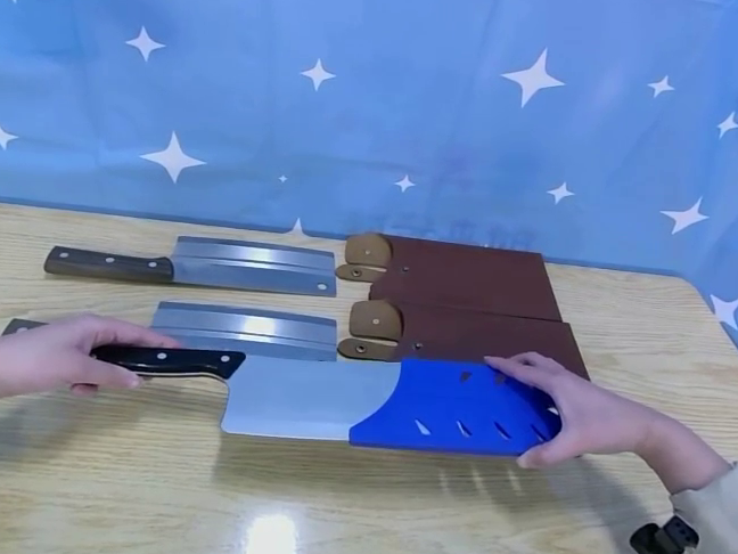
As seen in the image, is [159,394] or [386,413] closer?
[386,413]

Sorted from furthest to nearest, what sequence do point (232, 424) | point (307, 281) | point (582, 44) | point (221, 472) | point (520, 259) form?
point (520, 259) > point (307, 281) > point (582, 44) > point (221, 472) > point (232, 424)

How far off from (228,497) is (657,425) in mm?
323

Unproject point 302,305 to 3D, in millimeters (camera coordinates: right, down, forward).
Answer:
(-69, 32, 569)

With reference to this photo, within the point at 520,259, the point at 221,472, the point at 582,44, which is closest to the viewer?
the point at 221,472

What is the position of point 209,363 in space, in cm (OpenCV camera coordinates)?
(-12.4, 7.4, 42.7)

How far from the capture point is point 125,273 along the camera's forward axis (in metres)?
0.544

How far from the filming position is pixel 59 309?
0.515 meters

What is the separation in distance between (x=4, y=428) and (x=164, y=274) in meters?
0.196

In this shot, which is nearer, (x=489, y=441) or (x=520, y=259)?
(x=489, y=441)

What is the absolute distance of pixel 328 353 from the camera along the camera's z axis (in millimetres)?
529

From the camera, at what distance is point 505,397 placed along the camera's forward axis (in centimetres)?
45.2

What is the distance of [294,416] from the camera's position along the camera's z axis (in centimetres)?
40.8

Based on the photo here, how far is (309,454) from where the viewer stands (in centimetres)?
46.1

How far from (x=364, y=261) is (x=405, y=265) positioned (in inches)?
1.93

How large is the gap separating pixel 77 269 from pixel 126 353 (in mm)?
169

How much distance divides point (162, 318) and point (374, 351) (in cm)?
20.6

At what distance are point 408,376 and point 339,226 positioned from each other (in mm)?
263

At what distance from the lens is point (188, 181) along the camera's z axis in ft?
1.957

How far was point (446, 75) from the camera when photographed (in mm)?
522

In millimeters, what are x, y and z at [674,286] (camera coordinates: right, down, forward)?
(409, 14, 710)

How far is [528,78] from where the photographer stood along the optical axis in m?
0.526
